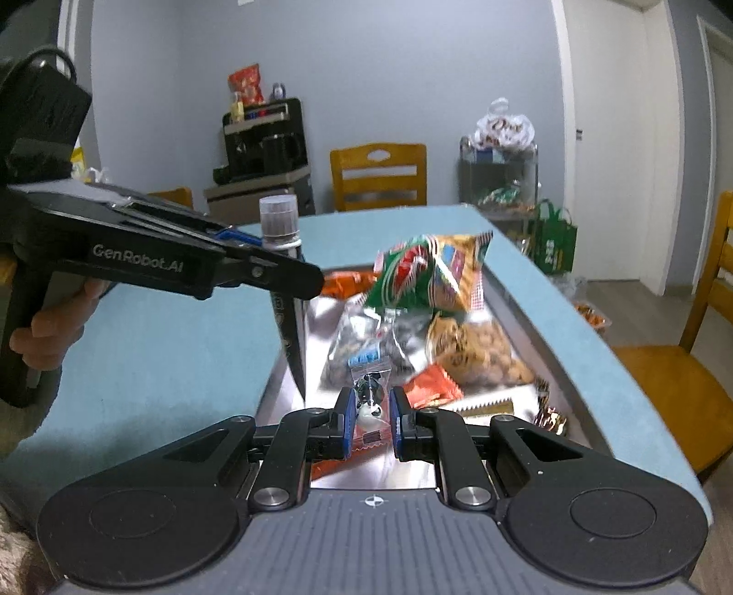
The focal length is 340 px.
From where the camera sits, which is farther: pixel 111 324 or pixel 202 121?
pixel 202 121

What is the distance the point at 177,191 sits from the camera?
807 millimetres

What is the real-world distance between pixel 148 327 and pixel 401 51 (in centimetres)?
155.9

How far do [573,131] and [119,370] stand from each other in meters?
1.958

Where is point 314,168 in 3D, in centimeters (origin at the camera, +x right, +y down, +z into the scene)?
(-29.5, -71.6, 154.5)

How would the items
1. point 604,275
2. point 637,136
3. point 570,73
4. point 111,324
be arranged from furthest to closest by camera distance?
point 604,275 → point 637,136 → point 570,73 → point 111,324

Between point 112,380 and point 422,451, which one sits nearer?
point 422,451

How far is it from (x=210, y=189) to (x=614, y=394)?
149.0cm

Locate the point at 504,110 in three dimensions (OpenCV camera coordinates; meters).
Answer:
(0.550, -0.864, 1.173)

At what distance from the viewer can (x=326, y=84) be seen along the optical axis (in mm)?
1330

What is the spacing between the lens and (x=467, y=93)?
1.313 metres

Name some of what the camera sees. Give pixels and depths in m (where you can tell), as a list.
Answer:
- open shallow box [548, 357]: 0.212 m
- bottle [279, 219]: 0.151 m
- black machine [265, 142]: 1.330 m
- small clear packet [369, 403]

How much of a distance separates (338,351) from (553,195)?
1.731 m

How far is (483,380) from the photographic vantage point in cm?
22.6

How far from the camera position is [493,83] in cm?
127.5

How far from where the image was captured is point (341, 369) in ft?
0.815

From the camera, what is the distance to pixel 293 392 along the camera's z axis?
0.240 meters

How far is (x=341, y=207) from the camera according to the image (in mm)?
1460
